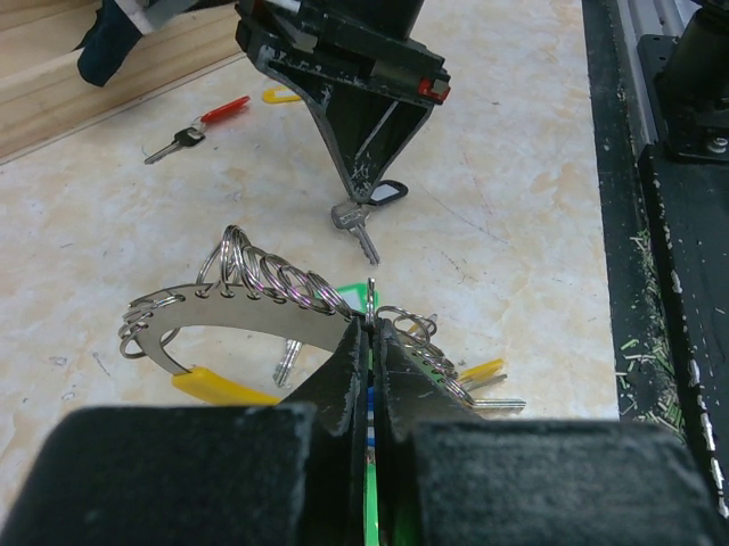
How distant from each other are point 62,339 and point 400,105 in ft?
0.789

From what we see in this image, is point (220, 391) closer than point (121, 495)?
No

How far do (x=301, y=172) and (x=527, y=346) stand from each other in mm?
209

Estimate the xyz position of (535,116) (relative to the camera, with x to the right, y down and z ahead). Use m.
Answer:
(0.146, -0.139, 0.391)

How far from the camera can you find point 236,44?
436mm

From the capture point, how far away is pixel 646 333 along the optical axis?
0.281 m

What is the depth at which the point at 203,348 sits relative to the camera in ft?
0.844

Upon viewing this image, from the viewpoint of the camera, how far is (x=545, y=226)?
0.314 m

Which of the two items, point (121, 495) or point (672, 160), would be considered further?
point (672, 160)

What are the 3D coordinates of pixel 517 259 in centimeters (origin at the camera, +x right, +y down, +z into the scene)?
(9.8, -0.9, 29.6)

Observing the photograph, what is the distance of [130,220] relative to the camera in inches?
12.51

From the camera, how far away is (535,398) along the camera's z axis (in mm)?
240

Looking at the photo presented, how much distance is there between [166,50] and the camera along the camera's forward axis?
1.286ft

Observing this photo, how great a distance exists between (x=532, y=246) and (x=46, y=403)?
306 mm

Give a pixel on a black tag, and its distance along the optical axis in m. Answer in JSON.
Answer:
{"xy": [388, 193], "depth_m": 0.329}

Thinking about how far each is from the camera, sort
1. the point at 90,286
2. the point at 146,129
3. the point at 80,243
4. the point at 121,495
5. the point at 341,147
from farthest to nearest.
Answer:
the point at 146,129 > the point at 80,243 > the point at 90,286 > the point at 341,147 > the point at 121,495

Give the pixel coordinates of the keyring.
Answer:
(228,313)

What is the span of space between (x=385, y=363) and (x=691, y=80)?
16.63 inches

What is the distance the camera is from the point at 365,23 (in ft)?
0.663
